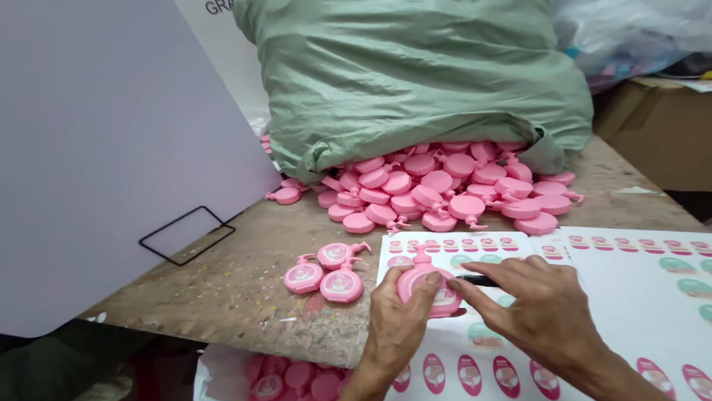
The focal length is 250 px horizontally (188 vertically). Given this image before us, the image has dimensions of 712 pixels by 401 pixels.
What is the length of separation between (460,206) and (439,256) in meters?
0.14

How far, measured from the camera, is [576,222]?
0.44 metres

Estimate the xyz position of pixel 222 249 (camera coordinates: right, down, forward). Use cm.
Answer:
(-29.2, 14.5, 54.9)

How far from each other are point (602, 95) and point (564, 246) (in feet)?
2.27

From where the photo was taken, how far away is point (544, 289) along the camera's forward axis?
0.17 m

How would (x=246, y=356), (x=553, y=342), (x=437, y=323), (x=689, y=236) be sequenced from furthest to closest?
(x=246, y=356) → (x=689, y=236) → (x=437, y=323) → (x=553, y=342)

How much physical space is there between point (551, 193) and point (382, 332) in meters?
0.51

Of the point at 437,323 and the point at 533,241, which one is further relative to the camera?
the point at 533,241

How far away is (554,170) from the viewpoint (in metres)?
0.52

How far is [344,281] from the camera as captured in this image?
1.234 ft

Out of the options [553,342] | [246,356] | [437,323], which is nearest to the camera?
[553,342]

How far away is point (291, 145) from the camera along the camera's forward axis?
0.65 metres

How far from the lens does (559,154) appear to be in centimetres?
49.4

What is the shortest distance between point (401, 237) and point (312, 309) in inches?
9.00

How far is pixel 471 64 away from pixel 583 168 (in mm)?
414

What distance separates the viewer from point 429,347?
280 mm

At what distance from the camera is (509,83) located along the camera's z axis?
519mm

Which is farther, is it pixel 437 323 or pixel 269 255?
pixel 269 255

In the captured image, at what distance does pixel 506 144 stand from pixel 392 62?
12.55 inches

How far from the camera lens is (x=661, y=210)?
1.426ft

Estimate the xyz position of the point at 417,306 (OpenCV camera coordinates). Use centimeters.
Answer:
(5.5, 12.5, 20.3)

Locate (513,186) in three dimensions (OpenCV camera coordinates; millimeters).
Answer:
(300, -34, 461)

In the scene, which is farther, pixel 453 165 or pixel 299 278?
pixel 453 165
